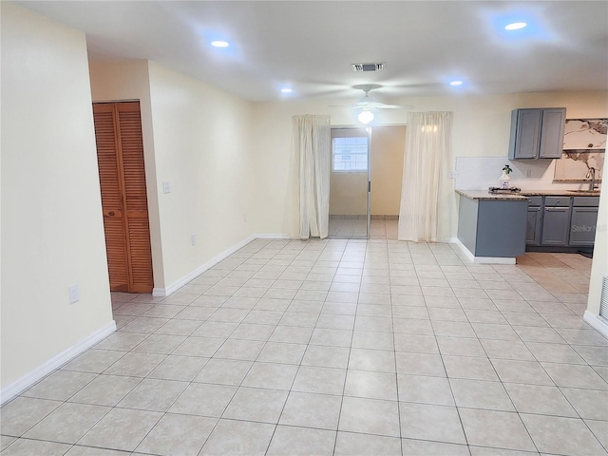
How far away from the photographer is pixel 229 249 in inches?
230

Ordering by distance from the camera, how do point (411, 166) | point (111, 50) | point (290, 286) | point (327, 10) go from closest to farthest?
1. point (327, 10)
2. point (111, 50)
3. point (290, 286)
4. point (411, 166)

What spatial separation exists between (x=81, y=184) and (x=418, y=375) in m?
2.74

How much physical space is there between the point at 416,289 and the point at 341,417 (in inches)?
92.4

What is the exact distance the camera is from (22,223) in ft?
7.88

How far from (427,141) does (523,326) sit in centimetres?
373

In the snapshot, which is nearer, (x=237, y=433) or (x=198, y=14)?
(x=237, y=433)

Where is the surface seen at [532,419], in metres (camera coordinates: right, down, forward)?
(1.23, 1.03, 2.11)

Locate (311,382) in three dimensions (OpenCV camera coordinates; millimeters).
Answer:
(45, 980, 2477)

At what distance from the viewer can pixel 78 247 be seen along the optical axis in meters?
2.88

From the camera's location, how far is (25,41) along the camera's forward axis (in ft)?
7.91

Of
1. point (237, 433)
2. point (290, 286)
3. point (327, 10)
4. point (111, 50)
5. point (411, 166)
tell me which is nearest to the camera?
point (237, 433)

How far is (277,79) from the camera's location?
460cm

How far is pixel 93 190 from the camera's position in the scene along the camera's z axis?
9.90 ft

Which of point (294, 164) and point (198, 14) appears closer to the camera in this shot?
point (198, 14)

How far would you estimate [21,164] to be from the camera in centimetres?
238

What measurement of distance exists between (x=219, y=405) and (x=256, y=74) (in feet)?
11.2

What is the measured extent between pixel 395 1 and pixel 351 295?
2676 mm

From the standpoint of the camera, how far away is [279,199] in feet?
22.7

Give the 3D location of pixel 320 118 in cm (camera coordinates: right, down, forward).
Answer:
(28, -182, 648)

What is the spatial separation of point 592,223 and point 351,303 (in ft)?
13.7

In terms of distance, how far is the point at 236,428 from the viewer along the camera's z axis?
6.74ft

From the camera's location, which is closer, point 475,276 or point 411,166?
point 475,276
